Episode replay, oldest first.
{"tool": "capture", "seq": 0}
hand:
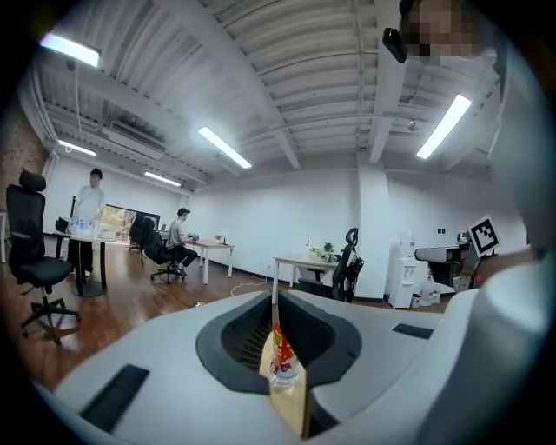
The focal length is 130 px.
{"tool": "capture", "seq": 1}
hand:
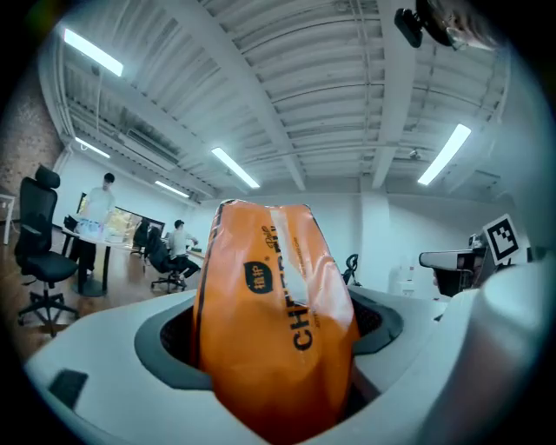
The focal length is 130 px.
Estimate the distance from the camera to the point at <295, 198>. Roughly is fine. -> Around 10 ft.
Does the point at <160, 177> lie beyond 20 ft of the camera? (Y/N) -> N
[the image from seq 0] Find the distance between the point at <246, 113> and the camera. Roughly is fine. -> Close to 6 ft.
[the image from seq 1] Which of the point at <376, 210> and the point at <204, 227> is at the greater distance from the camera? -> The point at <204, 227> is farther.
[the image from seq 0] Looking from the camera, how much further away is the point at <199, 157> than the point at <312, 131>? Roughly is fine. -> 4 ft.
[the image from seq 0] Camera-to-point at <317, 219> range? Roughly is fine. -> Somewhere near 9 ft.
